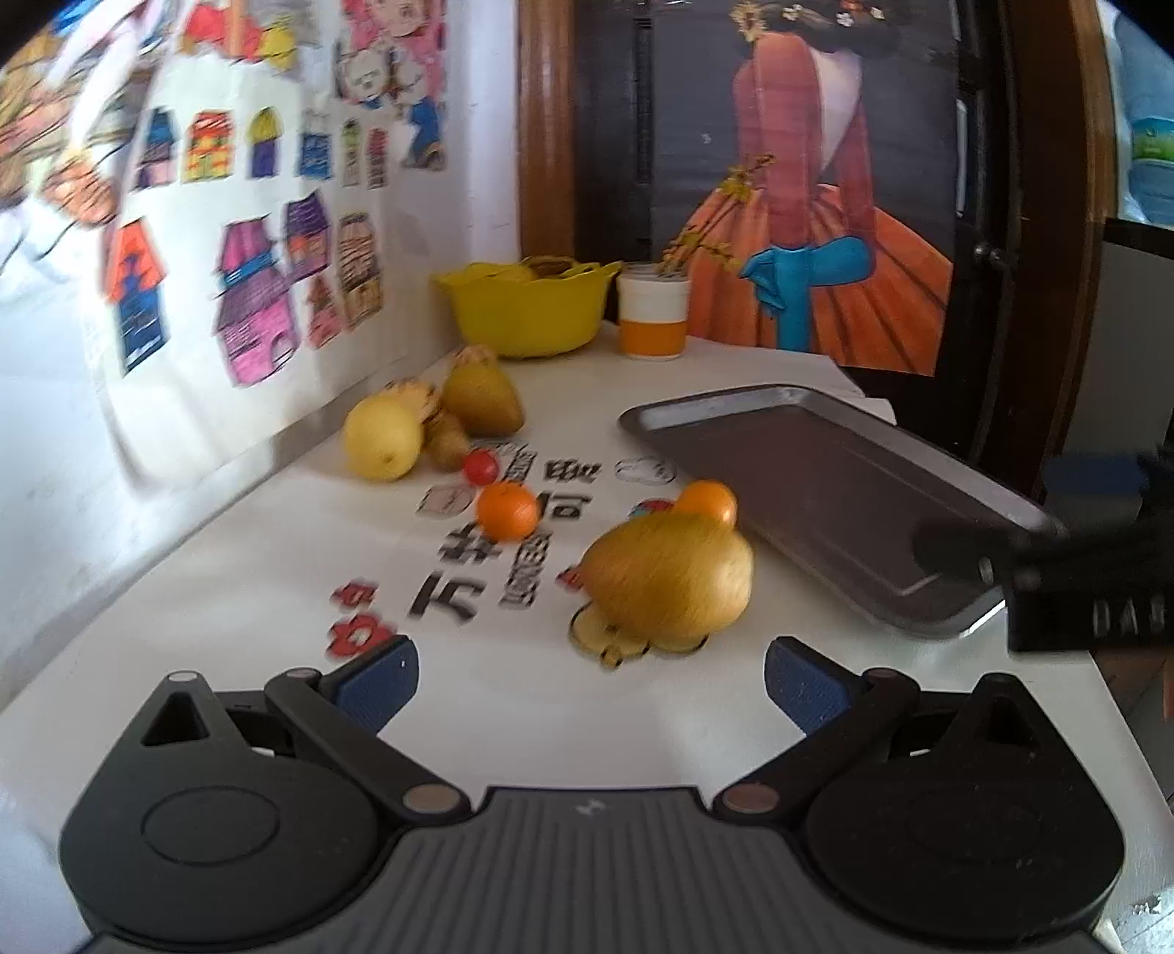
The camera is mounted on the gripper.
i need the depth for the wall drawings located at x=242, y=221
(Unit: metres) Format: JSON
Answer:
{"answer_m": 0.259}
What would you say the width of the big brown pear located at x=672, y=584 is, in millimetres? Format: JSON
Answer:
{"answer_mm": 64}
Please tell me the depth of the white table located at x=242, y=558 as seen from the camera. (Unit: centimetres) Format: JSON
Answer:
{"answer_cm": 24.7}
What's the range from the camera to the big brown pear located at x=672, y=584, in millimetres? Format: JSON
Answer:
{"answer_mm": 195}
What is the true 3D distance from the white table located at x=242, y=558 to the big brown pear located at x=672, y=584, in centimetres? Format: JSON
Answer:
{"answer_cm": 22.2}
